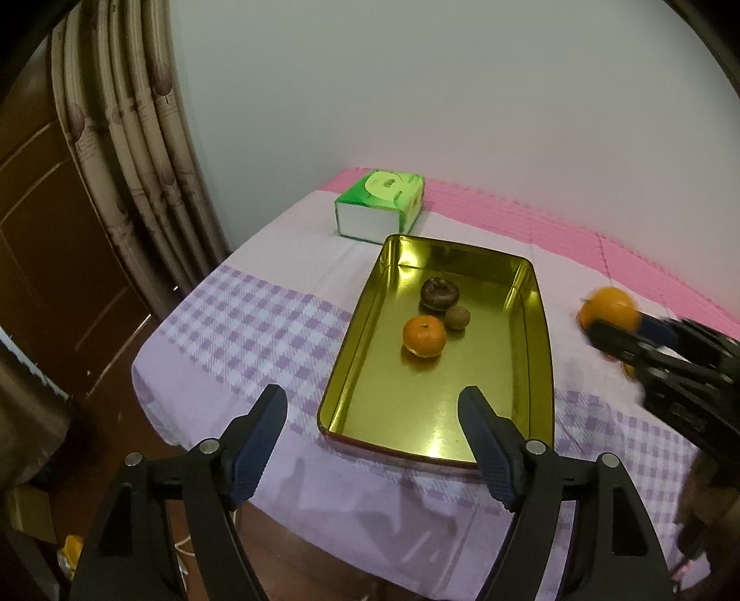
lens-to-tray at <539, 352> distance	9.2 in
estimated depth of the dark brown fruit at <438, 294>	11.7 in
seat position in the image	not in the image
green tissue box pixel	<380, 204>
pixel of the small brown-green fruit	<458, 318>
